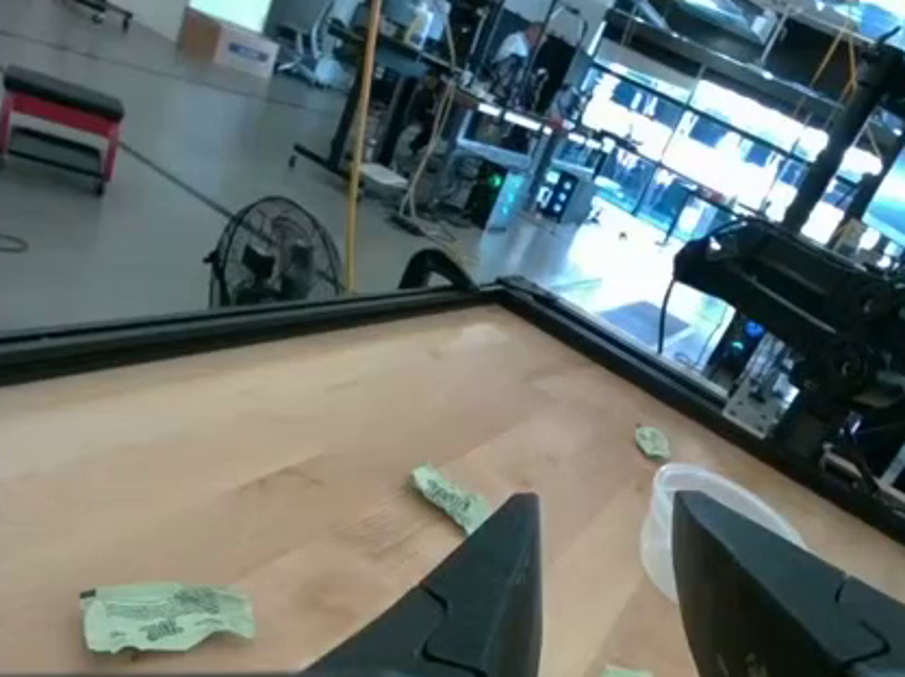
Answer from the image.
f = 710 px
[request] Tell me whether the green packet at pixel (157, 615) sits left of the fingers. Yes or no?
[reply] yes
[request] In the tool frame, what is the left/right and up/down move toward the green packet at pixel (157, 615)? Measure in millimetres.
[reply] left by 152 millimetres and down by 112 millimetres
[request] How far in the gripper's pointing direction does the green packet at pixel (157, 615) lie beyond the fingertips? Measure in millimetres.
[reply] 119 millimetres
